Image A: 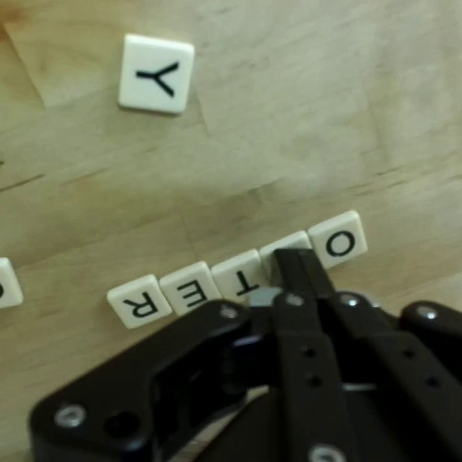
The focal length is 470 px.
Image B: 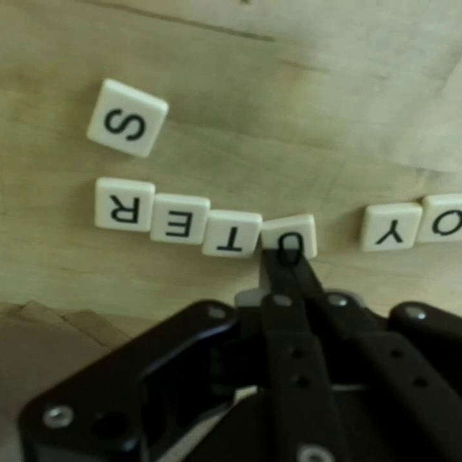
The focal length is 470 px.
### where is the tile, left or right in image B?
left

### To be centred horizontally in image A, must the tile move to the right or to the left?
right

